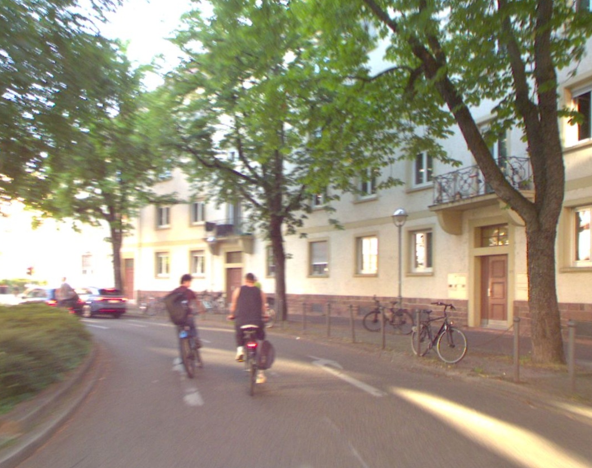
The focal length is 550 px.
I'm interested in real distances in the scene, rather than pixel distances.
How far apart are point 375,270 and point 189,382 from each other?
1541 centimetres

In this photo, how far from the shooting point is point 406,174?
21.6 metres

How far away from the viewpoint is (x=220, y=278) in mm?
30548

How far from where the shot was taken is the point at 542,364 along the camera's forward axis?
10723mm

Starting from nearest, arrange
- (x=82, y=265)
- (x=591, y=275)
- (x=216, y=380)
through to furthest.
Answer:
(x=216, y=380) < (x=591, y=275) < (x=82, y=265)

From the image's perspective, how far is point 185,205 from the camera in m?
32.6

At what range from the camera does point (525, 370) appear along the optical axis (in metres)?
10.3

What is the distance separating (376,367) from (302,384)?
8.52 ft

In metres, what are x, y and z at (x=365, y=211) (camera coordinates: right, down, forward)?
(2.60, -0.86, 23.44)

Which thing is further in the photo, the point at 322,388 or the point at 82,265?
the point at 82,265

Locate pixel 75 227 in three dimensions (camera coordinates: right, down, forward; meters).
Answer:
(-13.45, -0.51, 31.48)

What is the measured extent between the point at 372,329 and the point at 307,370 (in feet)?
26.7

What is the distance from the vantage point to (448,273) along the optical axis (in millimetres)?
19547

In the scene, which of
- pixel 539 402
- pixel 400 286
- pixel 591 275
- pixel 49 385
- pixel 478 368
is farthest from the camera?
pixel 400 286

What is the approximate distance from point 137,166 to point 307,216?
14.3 meters

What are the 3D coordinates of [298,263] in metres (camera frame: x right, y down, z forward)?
(-0.05, 1.43, 26.62)

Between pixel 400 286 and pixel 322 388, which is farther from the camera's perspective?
pixel 400 286

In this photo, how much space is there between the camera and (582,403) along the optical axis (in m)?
7.64

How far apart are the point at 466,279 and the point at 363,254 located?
5886 millimetres

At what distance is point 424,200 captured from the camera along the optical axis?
2079cm

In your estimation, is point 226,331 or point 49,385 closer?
point 49,385

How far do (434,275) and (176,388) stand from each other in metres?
13.8

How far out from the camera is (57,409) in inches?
229
